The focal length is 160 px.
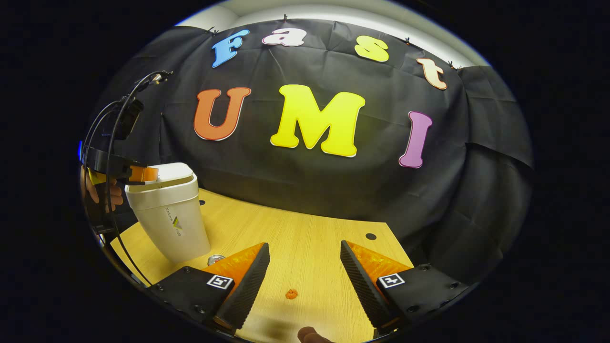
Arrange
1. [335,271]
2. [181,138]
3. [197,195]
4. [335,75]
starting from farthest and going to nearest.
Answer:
[181,138], [335,75], [335,271], [197,195]

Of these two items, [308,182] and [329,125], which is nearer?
[329,125]

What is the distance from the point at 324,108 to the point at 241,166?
46.4 cm

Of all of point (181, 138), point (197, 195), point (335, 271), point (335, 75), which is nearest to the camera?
point (197, 195)

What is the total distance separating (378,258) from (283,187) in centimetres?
60.9

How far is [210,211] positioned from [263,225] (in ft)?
0.889

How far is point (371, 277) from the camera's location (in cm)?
7.5

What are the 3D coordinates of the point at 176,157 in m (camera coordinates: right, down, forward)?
(-0.790, -0.123, 0.674)

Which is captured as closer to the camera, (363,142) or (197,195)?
(197,195)

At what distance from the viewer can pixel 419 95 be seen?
0.497m

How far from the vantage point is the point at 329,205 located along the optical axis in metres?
0.704

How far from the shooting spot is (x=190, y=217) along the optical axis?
27.6cm

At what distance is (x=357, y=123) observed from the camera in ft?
1.893

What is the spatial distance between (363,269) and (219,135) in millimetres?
759

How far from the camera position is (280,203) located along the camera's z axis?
0.724 metres

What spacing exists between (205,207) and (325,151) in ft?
2.088

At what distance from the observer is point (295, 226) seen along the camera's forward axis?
0.613 metres

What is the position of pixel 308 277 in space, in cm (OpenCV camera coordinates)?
(0.6, 34.3, 35.8)

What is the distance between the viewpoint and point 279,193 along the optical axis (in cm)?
70.0

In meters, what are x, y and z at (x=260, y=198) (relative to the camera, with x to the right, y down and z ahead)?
(-0.225, 0.127, 0.721)

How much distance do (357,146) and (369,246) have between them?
1.553ft

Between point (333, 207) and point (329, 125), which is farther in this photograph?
point (333, 207)

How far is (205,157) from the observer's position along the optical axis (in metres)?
0.655
